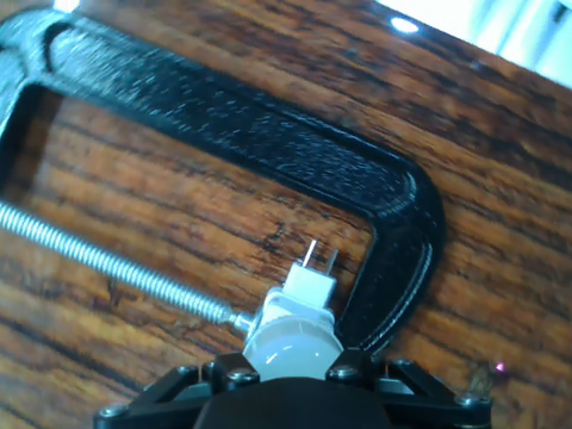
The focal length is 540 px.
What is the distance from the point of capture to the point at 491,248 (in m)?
0.32

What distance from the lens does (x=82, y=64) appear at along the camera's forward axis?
319mm

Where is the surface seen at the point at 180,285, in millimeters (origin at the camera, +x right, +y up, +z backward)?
(-62, -41, -317)

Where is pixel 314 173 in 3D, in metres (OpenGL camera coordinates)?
(0.016, 0.024, -0.314)

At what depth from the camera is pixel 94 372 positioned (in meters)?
0.34

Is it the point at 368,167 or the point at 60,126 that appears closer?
the point at 368,167

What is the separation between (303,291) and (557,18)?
0.22 m

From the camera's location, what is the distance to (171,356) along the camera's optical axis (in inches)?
13.44

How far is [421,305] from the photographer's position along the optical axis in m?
0.33

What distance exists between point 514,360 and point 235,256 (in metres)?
0.18

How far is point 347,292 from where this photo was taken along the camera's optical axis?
329mm

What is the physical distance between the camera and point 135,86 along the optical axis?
1.042 ft

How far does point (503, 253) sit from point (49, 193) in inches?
11.02

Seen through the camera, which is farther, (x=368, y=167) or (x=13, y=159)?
(x=13, y=159)

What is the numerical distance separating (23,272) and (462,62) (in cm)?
29.8

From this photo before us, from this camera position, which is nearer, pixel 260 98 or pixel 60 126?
pixel 260 98

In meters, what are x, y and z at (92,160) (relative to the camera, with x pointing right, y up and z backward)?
(-0.119, 0.033, -0.335)

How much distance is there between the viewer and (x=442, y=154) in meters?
0.32

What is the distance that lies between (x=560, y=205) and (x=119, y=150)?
0.27 meters

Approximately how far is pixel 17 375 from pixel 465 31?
0.35m

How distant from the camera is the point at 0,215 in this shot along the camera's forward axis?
1.048 feet
